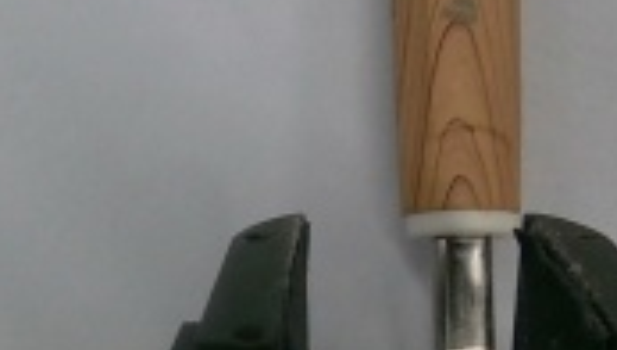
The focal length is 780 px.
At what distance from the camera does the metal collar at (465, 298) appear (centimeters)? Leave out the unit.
11.6

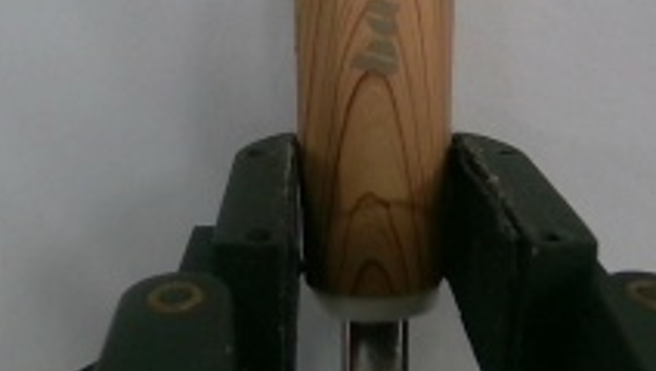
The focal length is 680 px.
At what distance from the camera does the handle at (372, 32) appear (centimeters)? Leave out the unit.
8.1

